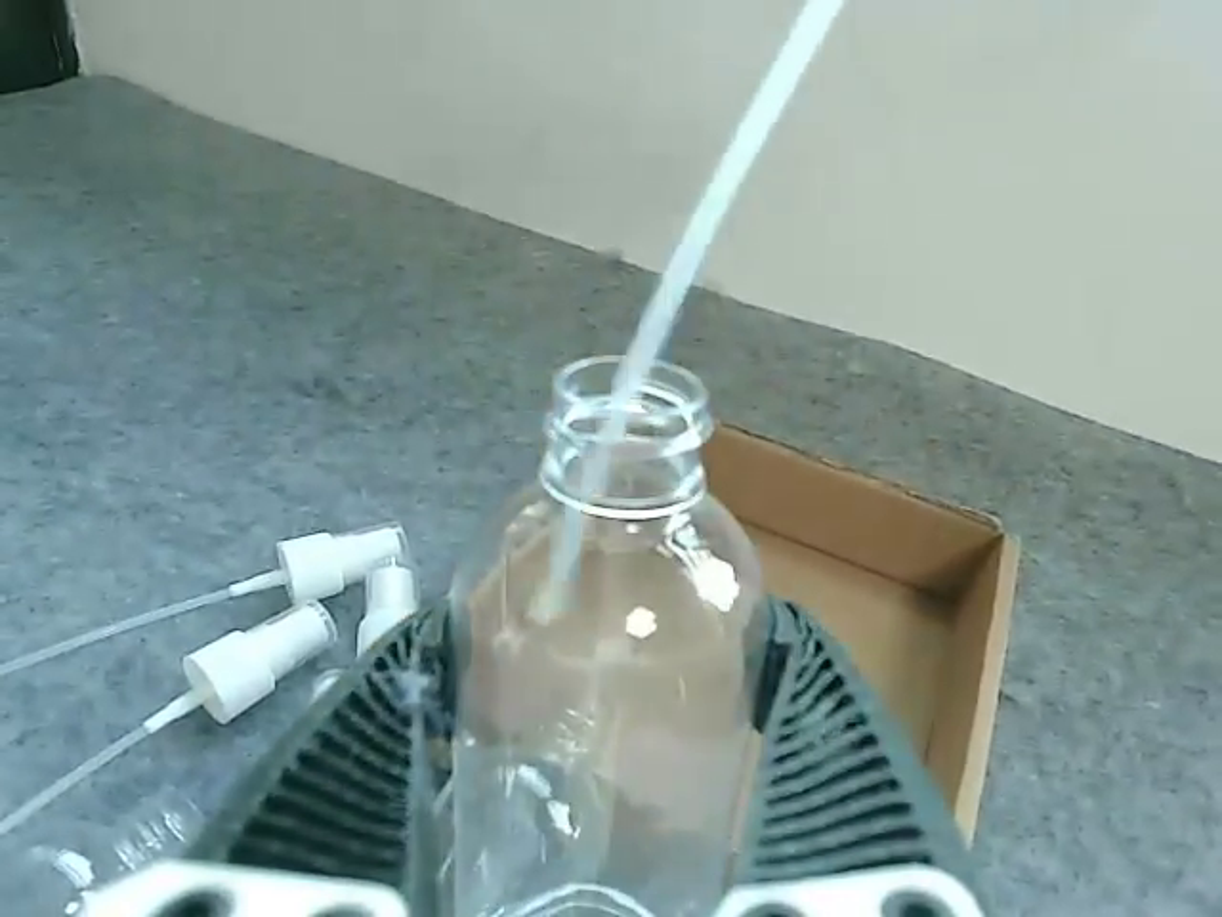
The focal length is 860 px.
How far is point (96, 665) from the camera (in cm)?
26.8
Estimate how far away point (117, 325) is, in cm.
41.0
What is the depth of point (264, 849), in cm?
7.8
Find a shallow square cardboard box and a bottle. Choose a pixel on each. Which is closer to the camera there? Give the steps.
Shallow square cardboard box: pixel (905, 574), depth ≈ 32.8 cm
Bottle: pixel (608, 682), depth ≈ 10.4 cm
Comparison: 10.4 < 32.8
Closer to the camera: bottle
